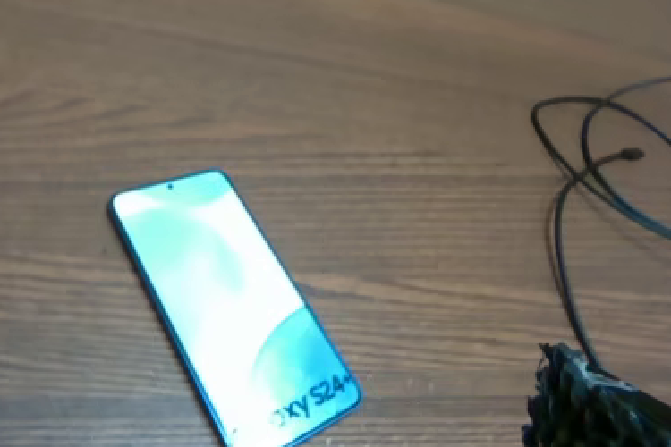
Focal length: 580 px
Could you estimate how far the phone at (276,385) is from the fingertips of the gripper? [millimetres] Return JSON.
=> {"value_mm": 195}
